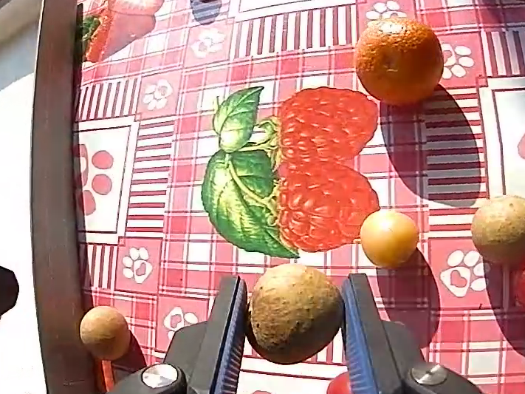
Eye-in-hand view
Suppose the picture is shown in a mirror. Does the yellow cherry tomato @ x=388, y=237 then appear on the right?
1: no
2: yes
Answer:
1
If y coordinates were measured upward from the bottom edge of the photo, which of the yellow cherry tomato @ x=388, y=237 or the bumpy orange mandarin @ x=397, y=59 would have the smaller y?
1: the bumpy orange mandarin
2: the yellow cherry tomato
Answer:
2
